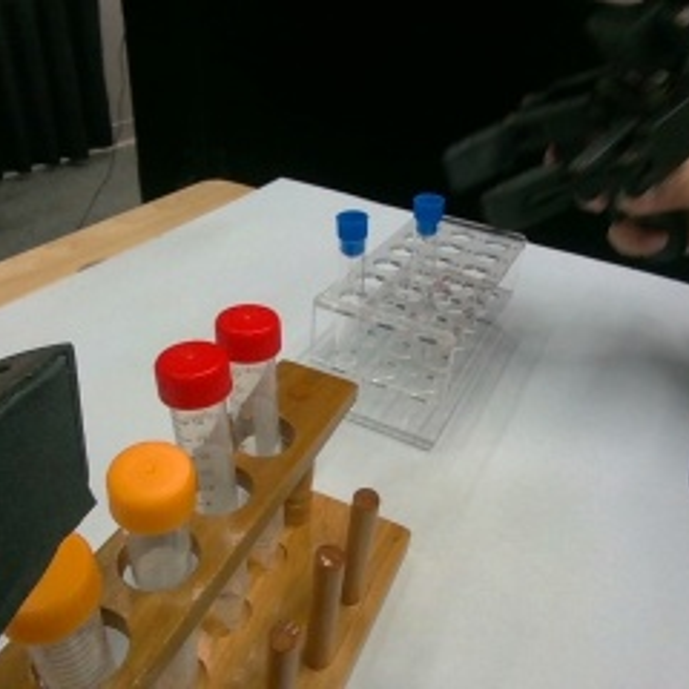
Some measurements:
From the camera's point of view, does the blue cap at (354,219) need to move closer or farther to get to the orange-capped tube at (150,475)?
(a) closer
(b) farther
Answer:
(a) closer
Measured against the wooden tube rack at (159,618), does the blue cap at (354,219) sit left or right in the frame?
(a) right
(b) left
Answer:
(a) right
Given a maximum jaw aperture of 0.039 metres, is the orange-capped tube too wide to be grasped between the jaws?
(a) No
(b) Yes
Answer:
(a) No
